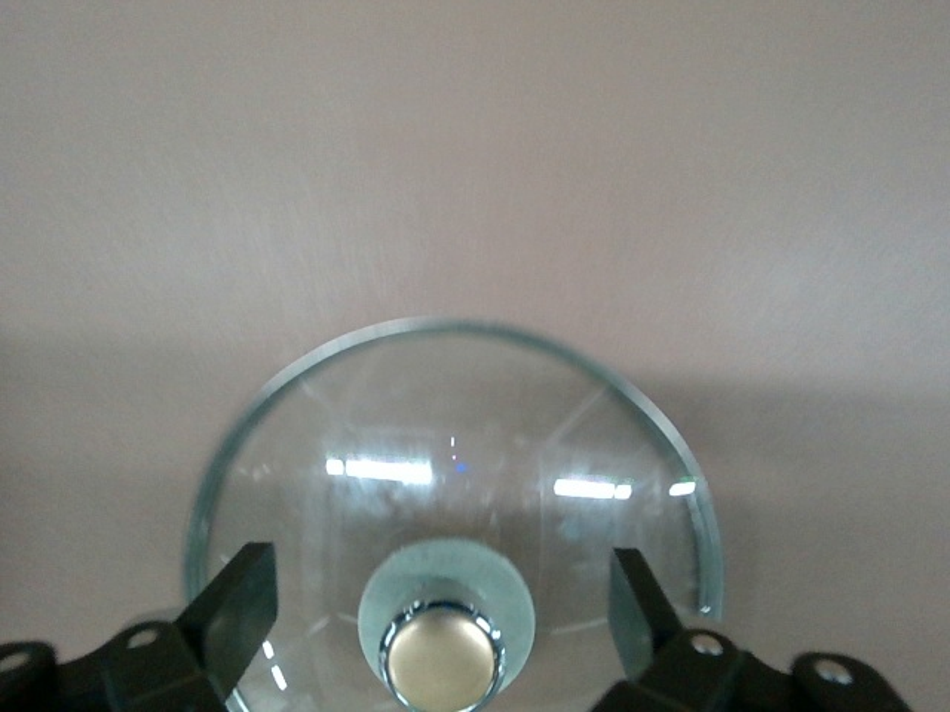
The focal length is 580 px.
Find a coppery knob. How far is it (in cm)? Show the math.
Position in the image: (440, 653)
Edge pixels: (380, 657), (503, 657)
Size in the image = 503 − 380 = 123 px
Physical size ≈ 4.2 cm
Depth = focal length × physical size / size in the image = 580 × 4.2 / 123 = 19.8 cm
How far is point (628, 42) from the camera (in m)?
0.249
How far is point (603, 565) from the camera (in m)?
0.260
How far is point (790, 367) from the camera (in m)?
0.255
